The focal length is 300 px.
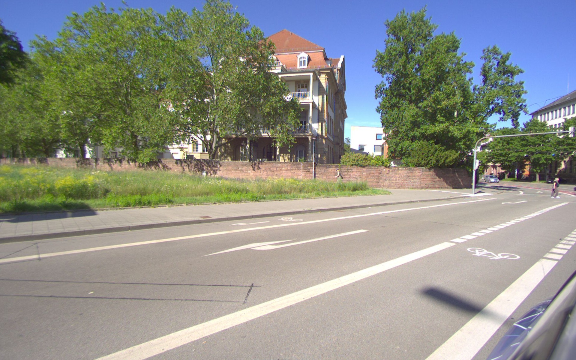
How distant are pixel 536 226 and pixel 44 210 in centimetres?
1548

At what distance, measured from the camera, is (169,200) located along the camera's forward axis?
11.8 meters

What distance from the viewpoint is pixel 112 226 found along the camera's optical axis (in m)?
7.77

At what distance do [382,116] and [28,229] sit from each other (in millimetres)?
39551

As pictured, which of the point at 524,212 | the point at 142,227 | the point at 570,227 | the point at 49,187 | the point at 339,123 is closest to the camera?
the point at 142,227

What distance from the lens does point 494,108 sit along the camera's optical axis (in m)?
31.9

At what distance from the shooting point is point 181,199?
12.4 metres

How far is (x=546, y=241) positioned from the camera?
7.19m

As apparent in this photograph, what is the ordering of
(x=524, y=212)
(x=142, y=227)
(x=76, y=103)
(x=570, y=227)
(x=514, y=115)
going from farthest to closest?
(x=76, y=103)
(x=514, y=115)
(x=524, y=212)
(x=570, y=227)
(x=142, y=227)

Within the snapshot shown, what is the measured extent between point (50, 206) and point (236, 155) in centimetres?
3689

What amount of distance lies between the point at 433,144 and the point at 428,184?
4.27m

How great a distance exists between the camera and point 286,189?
18.0 meters

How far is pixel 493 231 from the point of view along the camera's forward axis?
8.51 meters

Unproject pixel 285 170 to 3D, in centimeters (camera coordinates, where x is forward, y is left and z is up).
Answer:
(3042, -9, 56)

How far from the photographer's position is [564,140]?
59629mm

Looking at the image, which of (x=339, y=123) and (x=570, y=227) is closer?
(x=570, y=227)

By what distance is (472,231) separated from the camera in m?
8.42

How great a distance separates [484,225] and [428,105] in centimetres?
2624

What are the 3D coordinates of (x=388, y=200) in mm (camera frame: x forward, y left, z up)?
(16778, -5859, -1313)

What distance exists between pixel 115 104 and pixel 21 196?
29741mm

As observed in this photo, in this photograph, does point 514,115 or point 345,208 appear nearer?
point 345,208

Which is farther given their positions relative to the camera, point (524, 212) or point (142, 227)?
point (524, 212)

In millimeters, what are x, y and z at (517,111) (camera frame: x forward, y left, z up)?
(30748, -24030, 6487)
